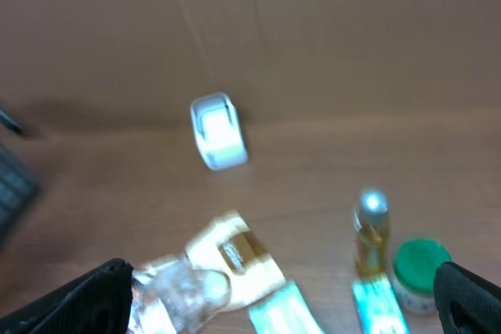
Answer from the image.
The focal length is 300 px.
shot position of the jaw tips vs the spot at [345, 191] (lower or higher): lower
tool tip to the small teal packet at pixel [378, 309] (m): 0.337
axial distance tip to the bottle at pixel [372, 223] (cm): 21.2
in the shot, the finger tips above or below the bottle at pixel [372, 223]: below
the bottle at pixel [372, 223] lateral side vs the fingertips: right
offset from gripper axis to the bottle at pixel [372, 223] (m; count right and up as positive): [0.091, -0.130]
